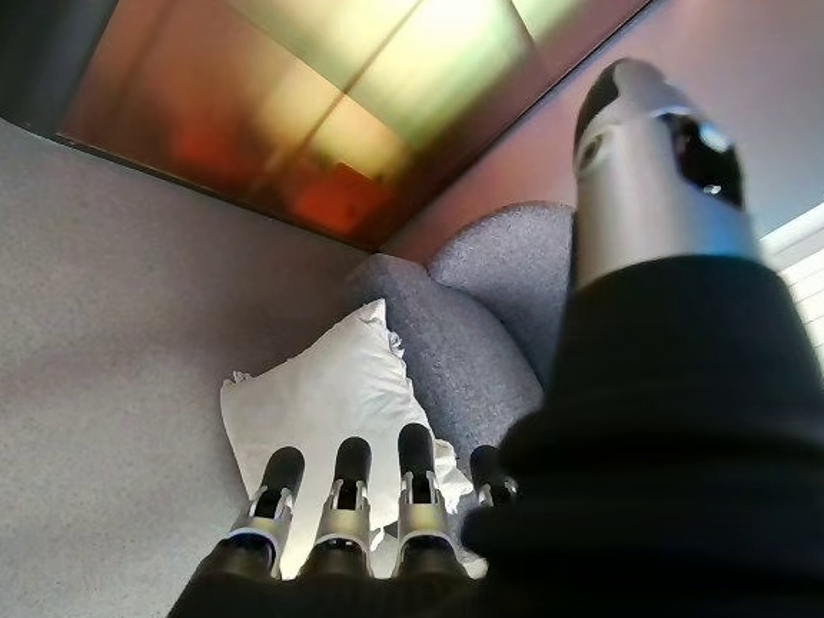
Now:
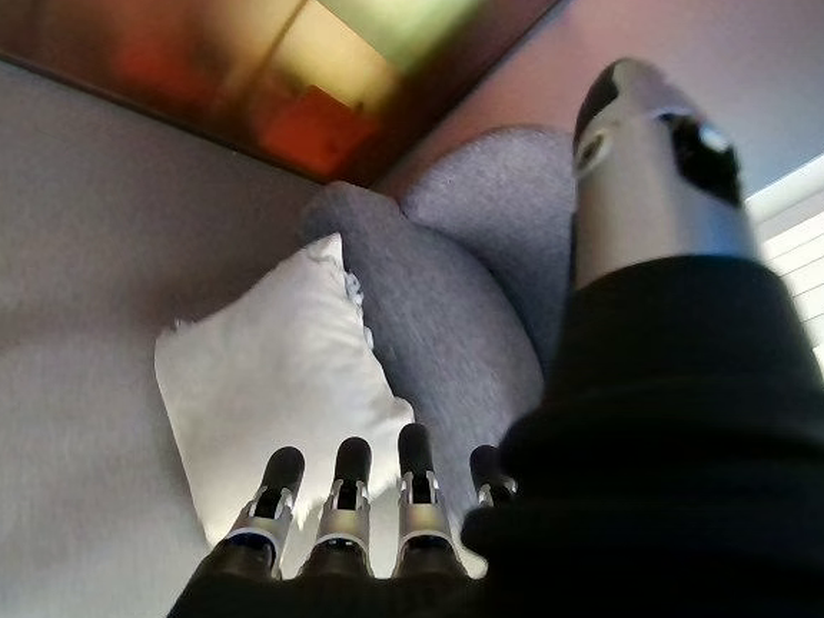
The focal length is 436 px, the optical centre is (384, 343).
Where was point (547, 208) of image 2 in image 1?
[551, 268]
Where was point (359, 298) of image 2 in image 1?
[401, 352]
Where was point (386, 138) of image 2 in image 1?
[400, 203]
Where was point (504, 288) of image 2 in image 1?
[514, 337]
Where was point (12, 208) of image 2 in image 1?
[101, 279]
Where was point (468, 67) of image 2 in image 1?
[473, 144]
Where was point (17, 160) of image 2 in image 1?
[103, 237]
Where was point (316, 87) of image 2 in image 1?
[344, 164]
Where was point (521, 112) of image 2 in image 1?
[521, 182]
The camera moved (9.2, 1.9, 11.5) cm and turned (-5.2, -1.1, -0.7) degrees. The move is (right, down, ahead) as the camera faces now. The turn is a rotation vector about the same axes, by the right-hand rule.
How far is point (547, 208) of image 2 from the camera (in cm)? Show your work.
In image 1: (551, 268)
Lens distortion: small
Without the rotation = (551, 268) rotated by (5.2, 1.1, 0.7) degrees = (565, 228)
Shift in y = 228 - 208 = 20 px
Pixels from centre = 228 - 343 = -115 px
Depth = (focal length × move down - pixels from centre × move ahead) / shift = (436 × 1.9 - (-115) × 11.5) / 20 = (828.4 - (-1322.5)) / 20 = 2150.9 / 20 = 107.5 cm
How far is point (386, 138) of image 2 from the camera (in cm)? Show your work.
In image 1: (400, 203)
Lens distortion: small
Without the rotation = (400, 203) rotated by (5.2, 1.1, 0.7) degrees = (411, 158)
Shift in x = 411 - 386 = 25 px
Pixels from centre = 411 - 384 = 27 px
Depth = (focal length × move right - pixels from centre × move ahead) / shift = (436 × 9.2 - 27 × 11.5) / 25 = (4011.2 - 310.5) / 25 = 3700.7 / 25 = 148.0 cm
